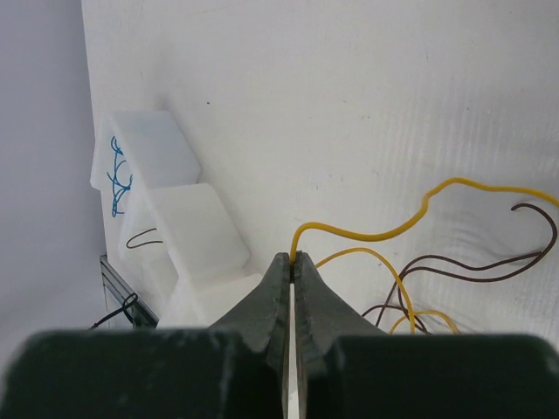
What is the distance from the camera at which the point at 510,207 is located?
189 millimetres

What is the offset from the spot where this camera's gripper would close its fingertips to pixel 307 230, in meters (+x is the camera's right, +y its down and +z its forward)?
(0.019, 0.001, 0.165)

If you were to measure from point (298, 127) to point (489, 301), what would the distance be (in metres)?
0.184

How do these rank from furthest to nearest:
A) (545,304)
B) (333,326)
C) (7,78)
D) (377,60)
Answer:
(7,78) → (377,60) → (545,304) → (333,326)

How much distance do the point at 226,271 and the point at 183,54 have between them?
24.8 cm

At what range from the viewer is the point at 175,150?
0.433m

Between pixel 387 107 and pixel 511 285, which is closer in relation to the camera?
pixel 511 285

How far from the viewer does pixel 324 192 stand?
29.1 cm

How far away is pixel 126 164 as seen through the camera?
0.483 m

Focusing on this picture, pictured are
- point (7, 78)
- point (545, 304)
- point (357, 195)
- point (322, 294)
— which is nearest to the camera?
point (322, 294)

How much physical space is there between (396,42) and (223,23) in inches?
7.71

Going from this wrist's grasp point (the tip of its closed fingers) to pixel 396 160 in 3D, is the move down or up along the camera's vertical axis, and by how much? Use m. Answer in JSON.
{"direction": "up", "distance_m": 0.049}

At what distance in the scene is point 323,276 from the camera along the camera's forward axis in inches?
12.17

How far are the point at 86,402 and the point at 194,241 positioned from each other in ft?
1.109

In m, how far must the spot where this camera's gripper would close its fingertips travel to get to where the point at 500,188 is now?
0.123

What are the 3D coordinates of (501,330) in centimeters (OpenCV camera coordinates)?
(12.4, 6.8, 20.3)

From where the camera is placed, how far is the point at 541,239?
181 mm

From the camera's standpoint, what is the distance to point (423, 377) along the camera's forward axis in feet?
0.095

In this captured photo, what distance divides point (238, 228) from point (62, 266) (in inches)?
24.62

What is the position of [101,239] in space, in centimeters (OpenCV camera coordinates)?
(-40.8, 6.8, 87.2)

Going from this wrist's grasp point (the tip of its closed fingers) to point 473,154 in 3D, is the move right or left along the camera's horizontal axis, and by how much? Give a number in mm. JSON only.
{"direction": "right", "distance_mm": 101}

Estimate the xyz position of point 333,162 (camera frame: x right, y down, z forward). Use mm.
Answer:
(40, -36, 279)

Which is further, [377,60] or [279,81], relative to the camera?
[279,81]

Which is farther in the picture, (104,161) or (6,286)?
(6,286)

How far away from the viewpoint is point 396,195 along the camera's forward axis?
24.1 centimetres

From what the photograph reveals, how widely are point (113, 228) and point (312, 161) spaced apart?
59.7 centimetres

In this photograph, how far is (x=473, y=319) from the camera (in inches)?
8.47
